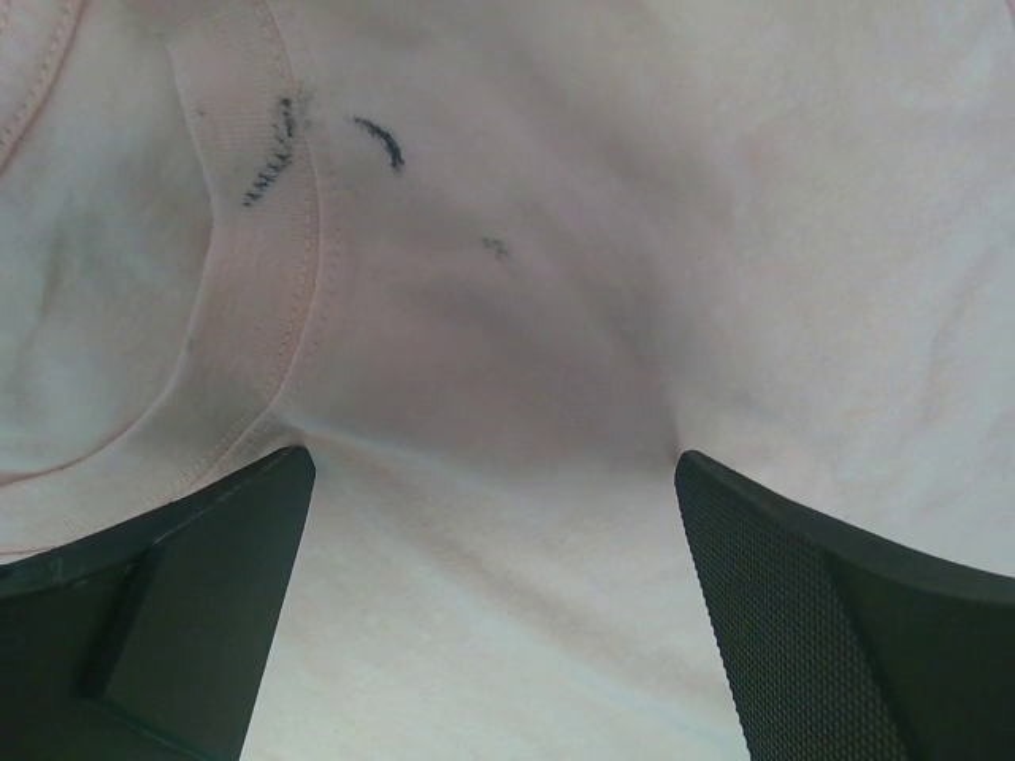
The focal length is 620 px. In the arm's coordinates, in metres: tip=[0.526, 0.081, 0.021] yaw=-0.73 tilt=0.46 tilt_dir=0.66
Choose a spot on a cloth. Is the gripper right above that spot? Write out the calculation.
Cloth: pixel (498, 254)
Where the gripper would land: (487, 449)
Offset right in the image ~ 0.003 m
Offset up in the image ~ 0.049 m
Image right, in the arm's axes = (cos(yaw), sin(yaw)) = (cos(-0.73), sin(-0.73)) = (0.745, -0.667)
Image up, in the arm's axes = (-sin(yaw), cos(yaw)) = (0.667, 0.745)
Move = offset right * image right + offset up * image up = 0.003 * (0.745, -0.667) + 0.049 * (0.667, 0.745) = (0.035, 0.035) m
Target = tip + move = (0.526, 0.081) + (0.035, 0.035) = (0.561, 0.116) m
Length of the move = sqrt(0.035**2 + 0.035**2) = 0.049 m
Lined up (within 0.02 m)? 0.049 >= 0.02, so no
